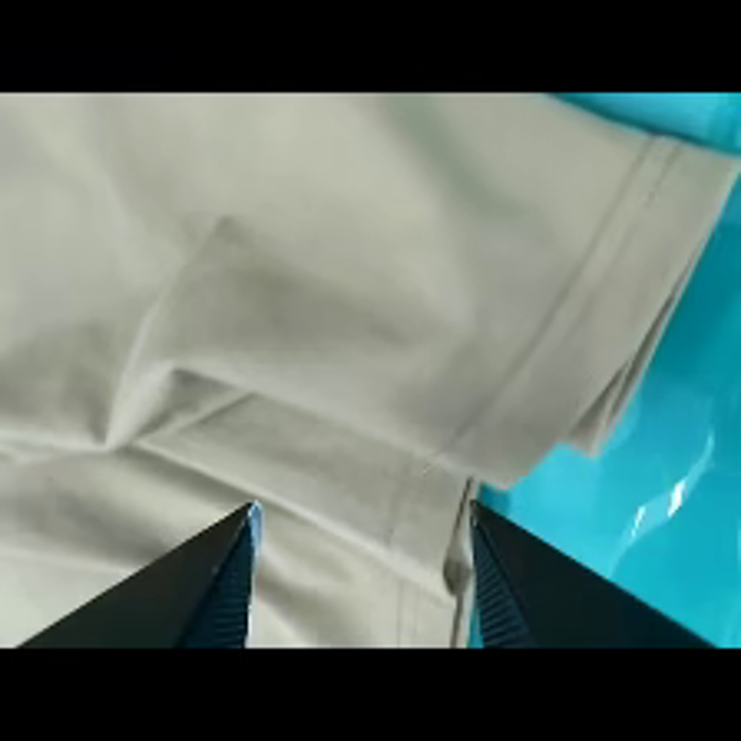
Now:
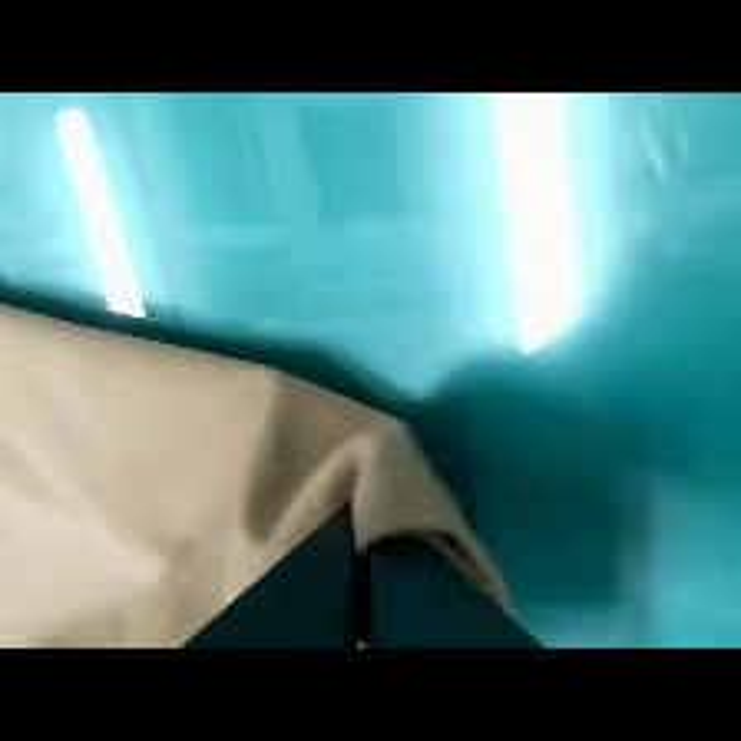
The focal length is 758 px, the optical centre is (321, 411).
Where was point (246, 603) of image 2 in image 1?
on the gripper
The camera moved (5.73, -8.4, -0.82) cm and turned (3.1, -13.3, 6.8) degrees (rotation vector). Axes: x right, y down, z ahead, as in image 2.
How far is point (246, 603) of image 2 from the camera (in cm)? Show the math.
Same point in image 1: it moves with the camera, so can't triangulate
Estimated depth ≈ 11.5 cm
